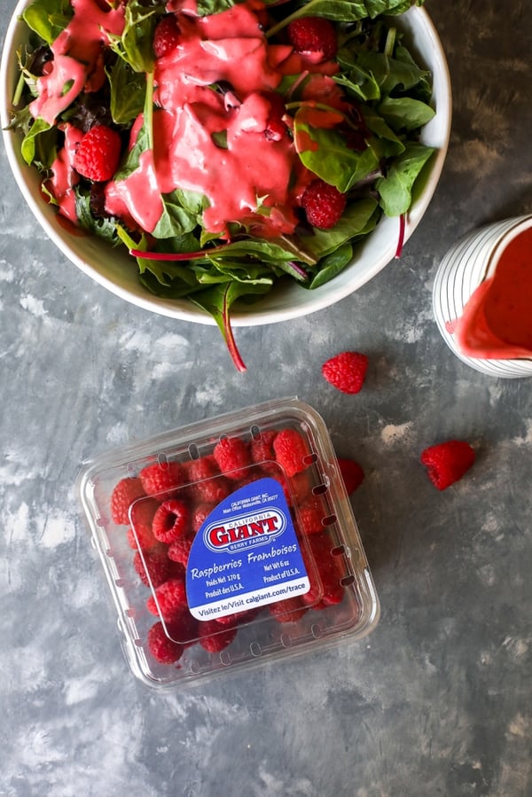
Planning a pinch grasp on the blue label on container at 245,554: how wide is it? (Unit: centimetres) My estimate is 5.7 cm.
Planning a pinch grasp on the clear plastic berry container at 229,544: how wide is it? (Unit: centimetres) My estimate is 12.1 cm.
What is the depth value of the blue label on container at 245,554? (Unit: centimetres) It's about 52.6 cm away.
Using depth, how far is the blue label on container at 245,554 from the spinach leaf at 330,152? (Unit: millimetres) ~188 mm
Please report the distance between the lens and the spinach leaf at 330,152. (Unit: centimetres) The spinach leaf at 330,152 sits about 46.0 cm away.
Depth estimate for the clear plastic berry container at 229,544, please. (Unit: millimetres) Estimated at 526 mm.
